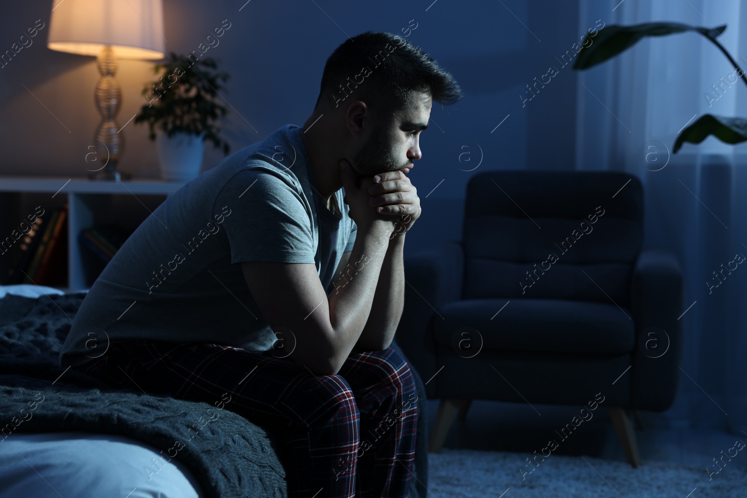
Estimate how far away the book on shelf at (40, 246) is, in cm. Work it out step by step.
Opposite edges: (57, 209), (26, 283)
Real size ≈ 31.0 cm
Size in pixels = √((57 − 26)² + (283 − 209)²) = 80 px
Focal length ≈ 680 px
Depth = focal length × real size ÷ size in pixels = 680 × 31.0 ÷ 80 = 263.5 cm
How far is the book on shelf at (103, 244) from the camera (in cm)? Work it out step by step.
Opposite edges: (82, 230), (114, 254)
Real size ≈ 15.3 cm
Size in pixels = √((114 − 82)² + (254 − 230)²) = 40 px
Depth = focal length × real size ÷ size in pixels = 680 × 15.3 ÷ 40 = 260.1 cm
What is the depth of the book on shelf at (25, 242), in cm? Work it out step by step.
Opposite edges: (39, 207), (7, 284)
Real size ≈ 32.5 cm
Size in pixels = √((39 − 7)² + (284 − 207)²) = 83 px
Depth = focal length × real size ÷ size in pixels = 680 × 32.5 ÷ 83 = 266.3 cm
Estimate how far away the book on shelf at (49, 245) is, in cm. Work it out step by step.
Opposite edges: (63, 208), (32, 283)
Real size ≈ 31.7 cm
Size in pixels = √((63 − 32)² + (283 − 208)²) = 81 px
Depth = focal length × real size ÷ size in pixels = 680 × 31.7 ÷ 81 = 266.1 cm
